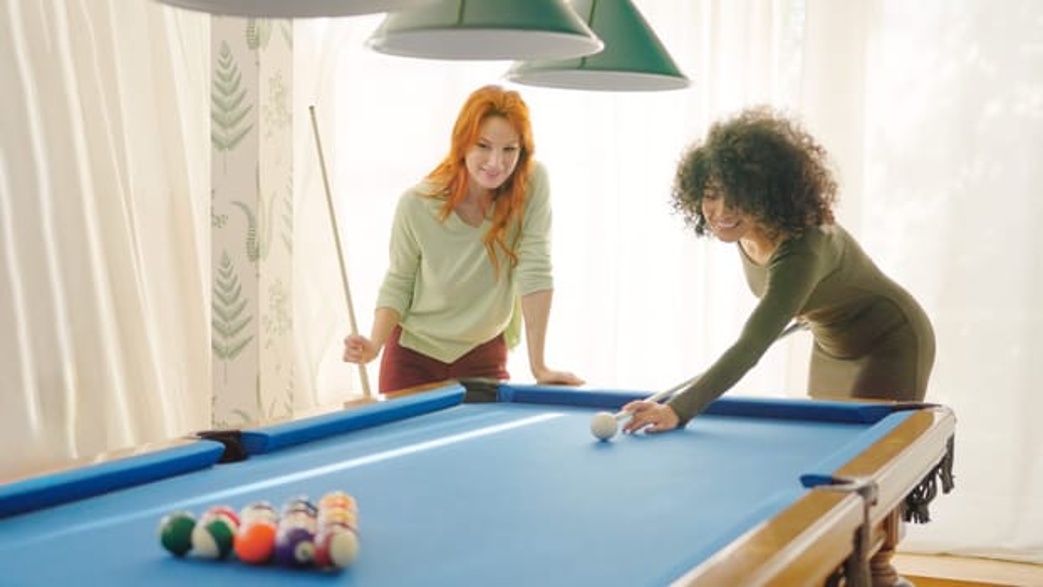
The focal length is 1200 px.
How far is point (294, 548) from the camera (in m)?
1.318
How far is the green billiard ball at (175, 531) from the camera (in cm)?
136.7
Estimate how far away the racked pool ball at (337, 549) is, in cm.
131.1
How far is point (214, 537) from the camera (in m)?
1.354
